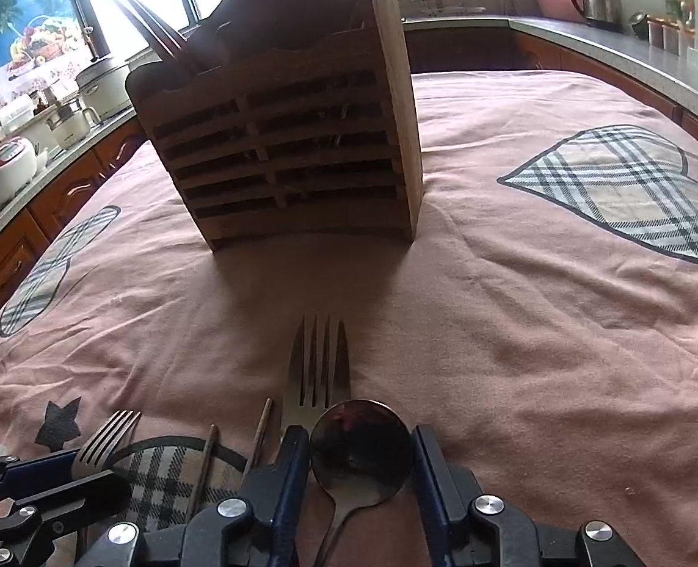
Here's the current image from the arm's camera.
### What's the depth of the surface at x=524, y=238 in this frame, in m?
Around 0.186 m.

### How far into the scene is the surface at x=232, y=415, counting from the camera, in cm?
It's about 14.5 cm away.

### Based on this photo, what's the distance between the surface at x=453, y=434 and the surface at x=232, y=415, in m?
Just about 0.090 m.

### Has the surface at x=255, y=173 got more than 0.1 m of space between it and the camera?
Yes

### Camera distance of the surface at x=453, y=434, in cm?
The camera is 11.7 cm from the surface at x=453, y=434.

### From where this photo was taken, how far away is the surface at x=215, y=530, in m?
I'd say 0.063 m.

